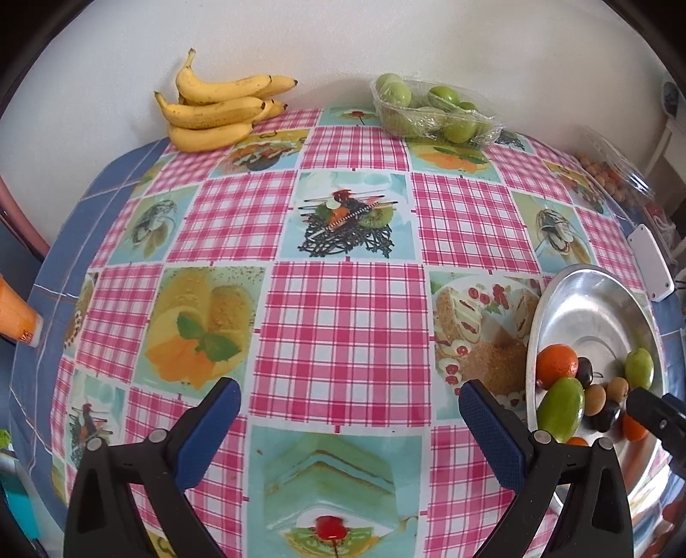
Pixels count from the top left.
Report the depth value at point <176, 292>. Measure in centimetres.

20.9

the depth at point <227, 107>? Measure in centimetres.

27.2

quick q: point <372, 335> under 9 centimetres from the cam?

No.

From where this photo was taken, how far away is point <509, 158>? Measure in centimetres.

30.1

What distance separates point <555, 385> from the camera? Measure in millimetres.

130

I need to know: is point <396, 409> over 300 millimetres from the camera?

No.

